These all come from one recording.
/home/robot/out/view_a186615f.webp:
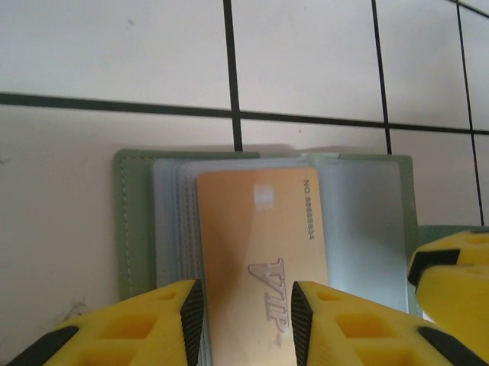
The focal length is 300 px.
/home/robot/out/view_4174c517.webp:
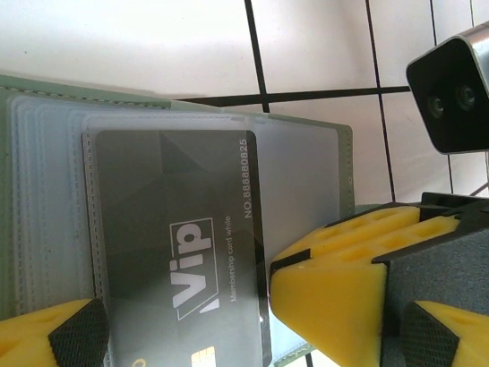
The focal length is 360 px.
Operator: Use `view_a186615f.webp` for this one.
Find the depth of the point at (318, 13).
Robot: Roughly 16 centimeters.
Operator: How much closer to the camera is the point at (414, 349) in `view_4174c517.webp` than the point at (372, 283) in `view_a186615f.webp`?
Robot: 6 centimeters.
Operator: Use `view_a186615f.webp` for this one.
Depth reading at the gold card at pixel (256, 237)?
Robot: Roughly 11 centimeters.
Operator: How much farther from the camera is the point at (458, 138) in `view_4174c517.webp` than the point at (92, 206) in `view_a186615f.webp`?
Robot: 4 centimeters.
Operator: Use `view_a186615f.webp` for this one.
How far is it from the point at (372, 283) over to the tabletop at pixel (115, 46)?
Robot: Roughly 15 centimeters.
